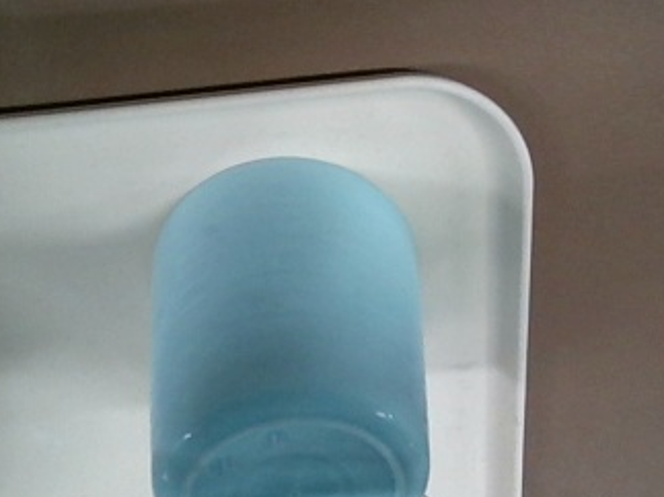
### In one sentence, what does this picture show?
A rounded, light blue cup-like object rests on a white tray with a raised rim, against a plain brownish surface.

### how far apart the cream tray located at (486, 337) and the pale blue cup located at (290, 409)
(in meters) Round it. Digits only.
0.12

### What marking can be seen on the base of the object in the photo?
A raised circular ring is visible on its base.

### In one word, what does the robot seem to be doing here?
Grasping

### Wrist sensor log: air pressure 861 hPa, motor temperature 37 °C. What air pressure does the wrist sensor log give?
The log gives an air pressure of 861 hPa.

